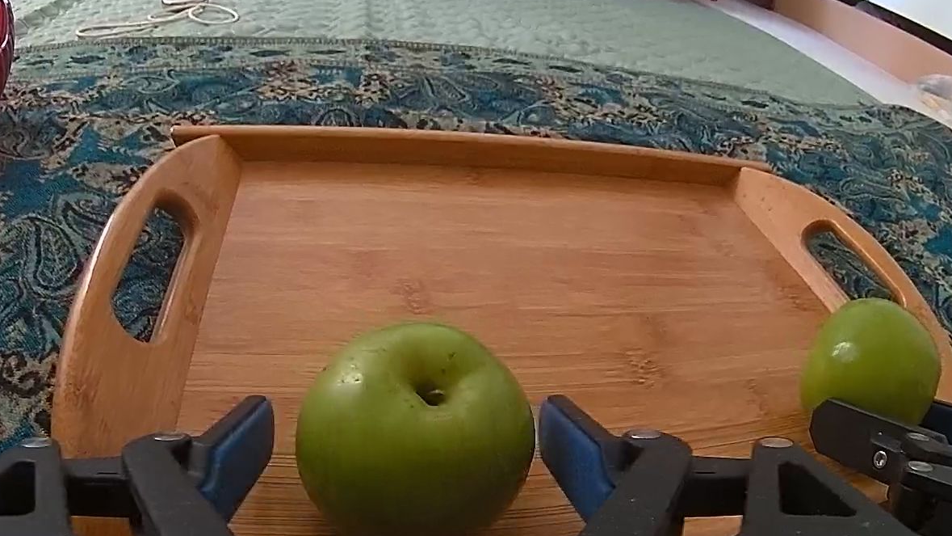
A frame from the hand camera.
Question: Set the gripper width for the green apple at 415,429: how wide is it?
A: 2.7 cm B: 5.4 cm C: 1.3 cm
Answer: B

Question: distance camera the green apple at 415,429
A: 26.9 cm B: 12.3 cm
Answer: B

Question: From the camera, how far is the wooden tray?
A: 13.5 cm B: 26.0 cm
Answer: B

